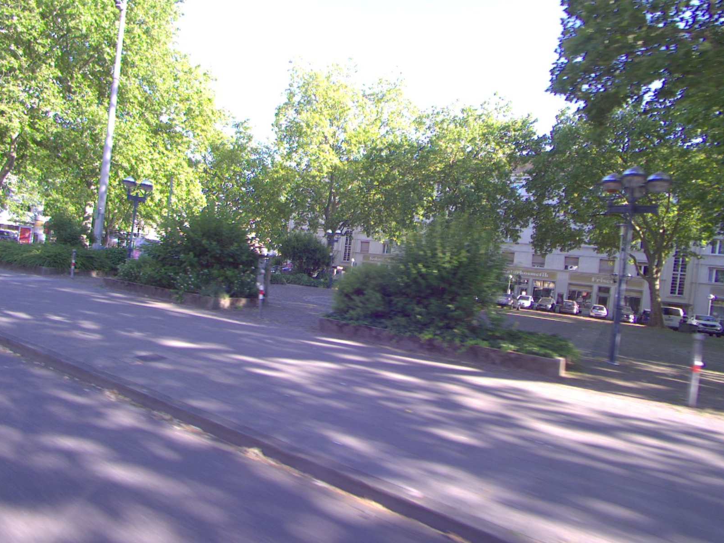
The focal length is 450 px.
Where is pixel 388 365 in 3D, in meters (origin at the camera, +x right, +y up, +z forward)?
(0.41, -1.43, 7.00)

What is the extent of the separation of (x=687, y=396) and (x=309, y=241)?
26.1m

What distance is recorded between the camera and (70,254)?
1612 cm

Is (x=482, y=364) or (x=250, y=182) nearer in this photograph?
(x=482, y=364)

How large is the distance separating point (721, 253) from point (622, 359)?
167 ft

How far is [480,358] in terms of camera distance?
780cm

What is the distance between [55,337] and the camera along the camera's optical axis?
6468 millimetres

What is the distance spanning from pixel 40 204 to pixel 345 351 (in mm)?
89151

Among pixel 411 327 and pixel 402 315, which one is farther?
pixel 402 315

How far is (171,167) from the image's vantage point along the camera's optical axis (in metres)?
34.6

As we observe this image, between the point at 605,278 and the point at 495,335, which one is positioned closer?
the point at 495,335

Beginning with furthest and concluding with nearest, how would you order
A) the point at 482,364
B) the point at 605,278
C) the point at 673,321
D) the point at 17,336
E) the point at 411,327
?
the point at 605,278 > the point at 673,321 > the point at 411,327 > the point at 482,364 > the point at 17,336

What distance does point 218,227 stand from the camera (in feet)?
39.3

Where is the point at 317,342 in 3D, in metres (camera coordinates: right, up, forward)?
(-0.83, -1.28, 8.35)

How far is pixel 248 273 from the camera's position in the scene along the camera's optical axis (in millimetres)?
12277

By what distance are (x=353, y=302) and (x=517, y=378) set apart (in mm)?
3933

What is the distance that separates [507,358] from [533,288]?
53522mm

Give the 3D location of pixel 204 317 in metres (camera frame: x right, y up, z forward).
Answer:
(-3.53, -1.00, 9.92)

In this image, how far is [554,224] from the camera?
133ft

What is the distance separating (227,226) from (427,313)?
5947mm

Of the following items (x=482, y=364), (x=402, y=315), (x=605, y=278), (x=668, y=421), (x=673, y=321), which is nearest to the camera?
(x=668, y=421)

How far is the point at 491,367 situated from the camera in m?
7.61

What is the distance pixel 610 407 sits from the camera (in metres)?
5.98
